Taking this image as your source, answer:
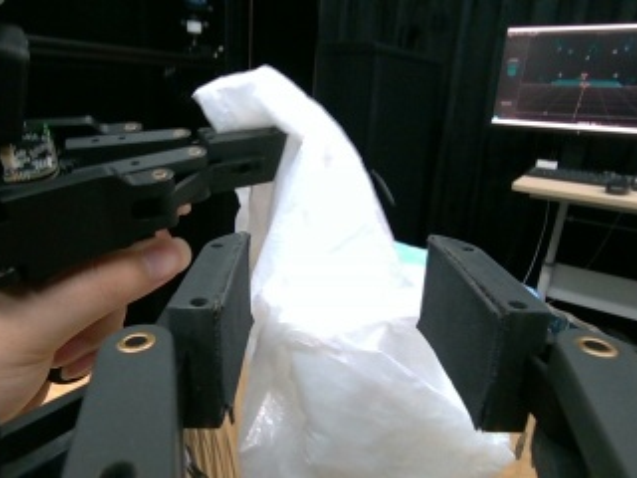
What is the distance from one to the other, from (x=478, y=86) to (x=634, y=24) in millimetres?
588

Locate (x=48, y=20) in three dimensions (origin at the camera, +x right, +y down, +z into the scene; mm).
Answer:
(-673, -544, 1040)

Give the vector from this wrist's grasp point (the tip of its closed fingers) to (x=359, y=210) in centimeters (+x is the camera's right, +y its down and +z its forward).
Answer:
(1.3, -2.1, 7.1)

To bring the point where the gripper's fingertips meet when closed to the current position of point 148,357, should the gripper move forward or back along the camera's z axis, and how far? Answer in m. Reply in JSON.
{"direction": "back", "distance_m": 0.051}

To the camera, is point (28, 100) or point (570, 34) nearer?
point (28, 100)

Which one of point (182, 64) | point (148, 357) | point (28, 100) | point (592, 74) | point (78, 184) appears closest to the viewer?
point (148, 357)

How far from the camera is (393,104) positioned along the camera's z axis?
1624 millimetres

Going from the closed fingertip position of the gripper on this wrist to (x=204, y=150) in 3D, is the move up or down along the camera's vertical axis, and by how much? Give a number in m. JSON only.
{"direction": "up", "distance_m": 0.044}

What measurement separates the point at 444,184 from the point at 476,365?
2115 millimetres

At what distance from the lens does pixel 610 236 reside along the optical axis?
1.687 metres

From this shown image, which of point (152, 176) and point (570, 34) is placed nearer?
point (152, 176)

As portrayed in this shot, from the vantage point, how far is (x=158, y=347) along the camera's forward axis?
64mm

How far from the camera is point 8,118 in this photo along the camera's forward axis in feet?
0.403

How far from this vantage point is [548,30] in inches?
60.83

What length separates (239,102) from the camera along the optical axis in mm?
183

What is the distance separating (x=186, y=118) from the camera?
1.446 meters

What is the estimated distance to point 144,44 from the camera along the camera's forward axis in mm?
1268

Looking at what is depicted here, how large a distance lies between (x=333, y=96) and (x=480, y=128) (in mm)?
768

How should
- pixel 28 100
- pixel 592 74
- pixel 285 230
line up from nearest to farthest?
pixel 285 230
pixel 28 100
pixel 592 74

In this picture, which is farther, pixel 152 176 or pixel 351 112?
pixel 351 112

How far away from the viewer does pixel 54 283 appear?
0.146m

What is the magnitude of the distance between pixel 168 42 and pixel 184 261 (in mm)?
1380

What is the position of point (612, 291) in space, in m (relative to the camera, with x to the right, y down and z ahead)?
(1.073, 0.194, 1.620)

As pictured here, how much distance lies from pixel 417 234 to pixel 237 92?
199.1 cm

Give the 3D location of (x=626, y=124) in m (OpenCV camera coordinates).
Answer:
(1.031, -0.384, 1.489)

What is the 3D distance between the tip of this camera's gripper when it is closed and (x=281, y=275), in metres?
0.057
